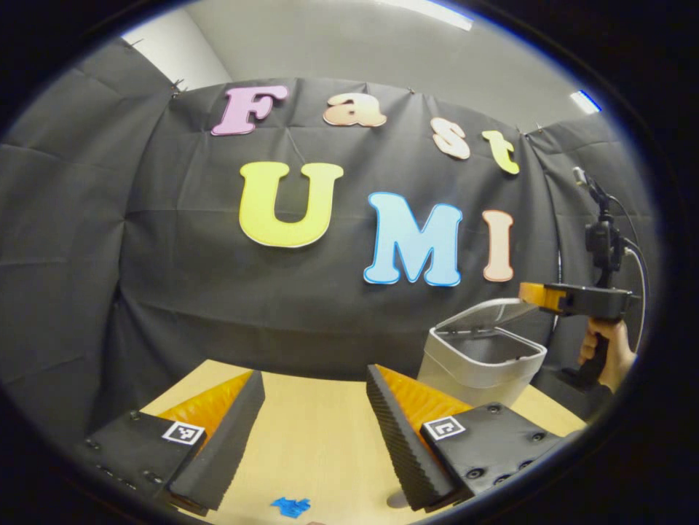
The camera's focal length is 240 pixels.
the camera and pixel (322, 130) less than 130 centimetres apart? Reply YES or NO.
YES
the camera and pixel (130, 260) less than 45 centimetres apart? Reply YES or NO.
NO
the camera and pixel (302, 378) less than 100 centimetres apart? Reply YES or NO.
YES
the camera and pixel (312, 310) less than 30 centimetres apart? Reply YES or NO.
NO
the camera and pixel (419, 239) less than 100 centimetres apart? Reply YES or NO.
YES
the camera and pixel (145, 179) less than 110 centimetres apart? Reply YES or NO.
YES
